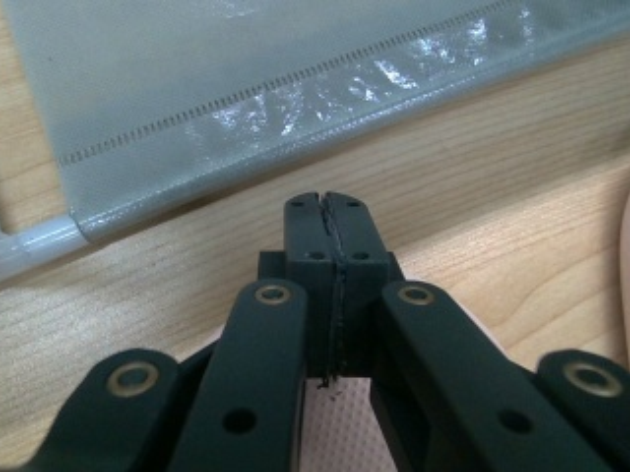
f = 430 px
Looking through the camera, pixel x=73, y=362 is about 122mm away.
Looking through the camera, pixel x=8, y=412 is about 117mm away.
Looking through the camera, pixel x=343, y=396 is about 104mm away.
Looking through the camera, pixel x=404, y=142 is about 149mm away.
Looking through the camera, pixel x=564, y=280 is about 144mm away.
